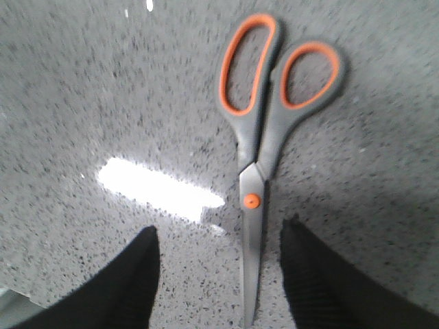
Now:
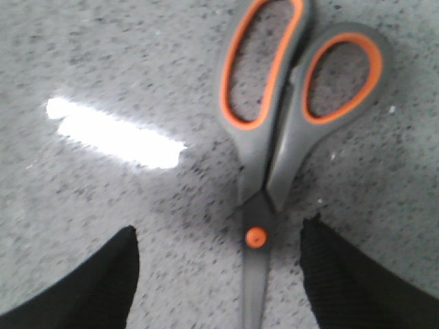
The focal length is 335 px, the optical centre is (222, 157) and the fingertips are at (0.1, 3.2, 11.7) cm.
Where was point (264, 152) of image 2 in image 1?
[254, 132]
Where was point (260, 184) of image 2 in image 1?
[252, 156]
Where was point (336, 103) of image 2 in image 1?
[309, 95]
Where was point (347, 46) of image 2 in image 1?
[315, 55]
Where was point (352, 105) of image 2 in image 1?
[322, 92]
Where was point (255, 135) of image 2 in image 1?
[246, 119]
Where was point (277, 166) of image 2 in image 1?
[265, 142]
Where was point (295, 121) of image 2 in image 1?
[277, 107]
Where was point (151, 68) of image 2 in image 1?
[170, 76]
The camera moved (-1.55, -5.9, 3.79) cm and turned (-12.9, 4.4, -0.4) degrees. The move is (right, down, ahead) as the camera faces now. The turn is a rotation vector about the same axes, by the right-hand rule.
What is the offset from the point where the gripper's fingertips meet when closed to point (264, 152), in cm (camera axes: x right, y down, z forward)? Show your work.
In image 1: (254, 132)
Lens distortion: small
Without the rotation = (254, 132) rotated by (12.9, -4.4, 0.4) degrees = (229, 54)
Parallax in y = 54 - 152 = -98 px
Pixels from centre = 54 - 157 = -103 px
Depth = (focal length * move down - pixels from centre * move ahead) / parallax = (335 * (-5.9) - (-103) * 3.79) / (-98) = (-1976.5 - (-390.37)) / (-98) = -1586.13 / (-98) = 16.2 cm
Right of the camera = (x - centre x) * depth / focal length = (264 - 222) * 16.2 / 335 = 2.0 cm
Down from the camera = (y - centre y) * depth / focal length = (152 - 157) * 16.2 / 335 = -0.2 cm
From the fingertips = (right, down, depth) - fingertips = (2.0, -0.2, 16.2) - (0.1, 3.2, 11.7) = (1.9, -3.4, 4.5) cm
Between the fingers? no
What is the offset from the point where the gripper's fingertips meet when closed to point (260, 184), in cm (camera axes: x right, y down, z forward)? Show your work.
In image 1: (252, 156)
Lens distortion: small
Without the rotation = (252, 156) rotated by (12.9, -4.4, 0.4) degrees = (227, 79)
Parallax in y = 79 - 184 = -105 px
Pixels from centre = 79 - 157 = -78 px
Depth = (focal length * move down - pixels from centre * move ahead) / parallax = (335 * (-5.9) - (-78) * 3.79) / (-105) = (-1976.5 - (-295.62)) / (-105) = -1680.88 / (-105) = 16.0 cm
Right of the camera = (x - centre x) * depth / focal length = (260 - 222) * 16.0 / 335 = 1.8 cm
Down from the camera = (y - centre y) * depth / focal length = (184 - 157) * 16.0 / 335 = 1.3 cm
From the fingertips = (right, down, depth) - fingertips = (1.8, 1.3, 16.0) - (0.1, 3.2, 11.7) = (1.7, -1.9, 4.3) cm
Between the fingers? no
